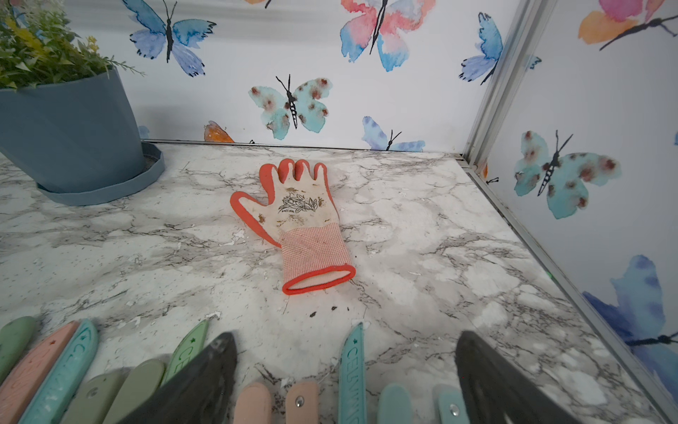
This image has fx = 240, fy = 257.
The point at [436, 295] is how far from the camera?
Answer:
approx. 235 millimeters
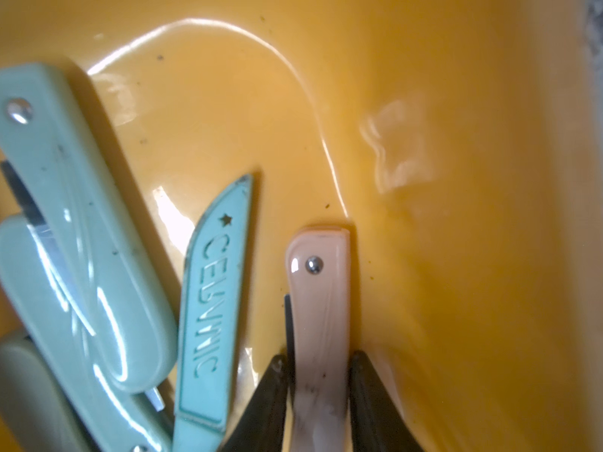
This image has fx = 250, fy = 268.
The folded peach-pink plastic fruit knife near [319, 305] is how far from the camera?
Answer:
approx. 82 millimeters
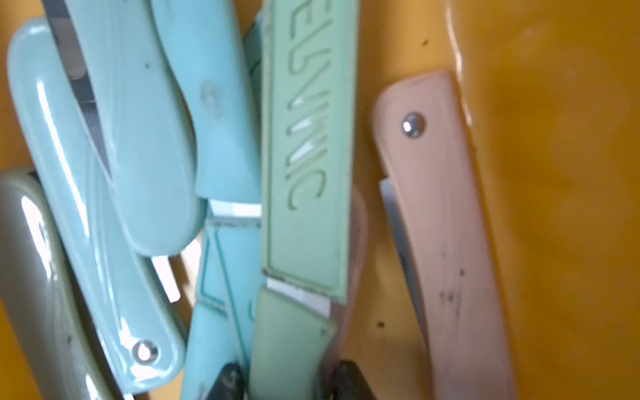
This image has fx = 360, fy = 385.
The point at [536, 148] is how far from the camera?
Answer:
approx. 88 millimeters
